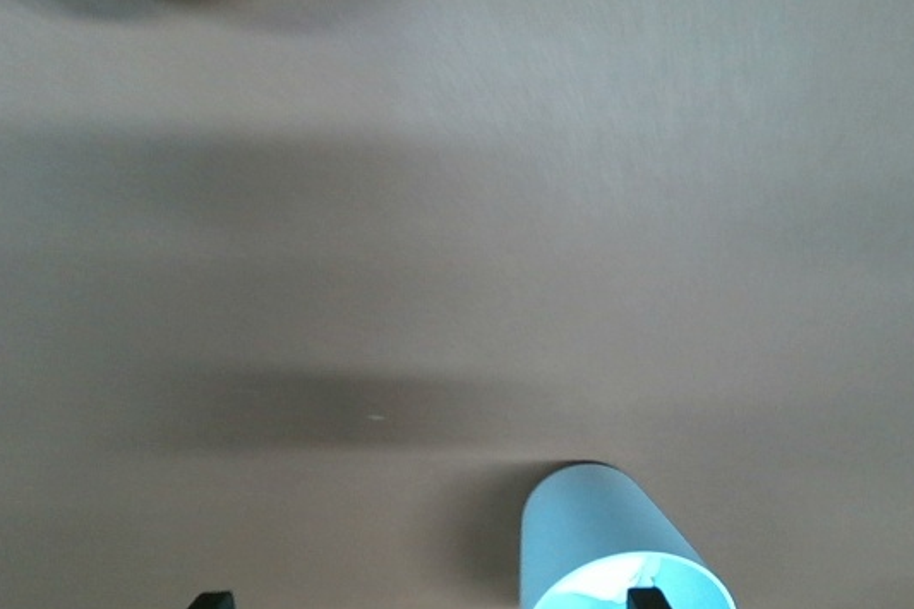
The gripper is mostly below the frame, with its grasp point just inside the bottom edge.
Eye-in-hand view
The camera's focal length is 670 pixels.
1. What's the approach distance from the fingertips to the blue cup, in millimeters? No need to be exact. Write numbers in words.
Sixty-one millimetres
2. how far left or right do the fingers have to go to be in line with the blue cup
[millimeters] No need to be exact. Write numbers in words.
Right: fifty-two millimetres
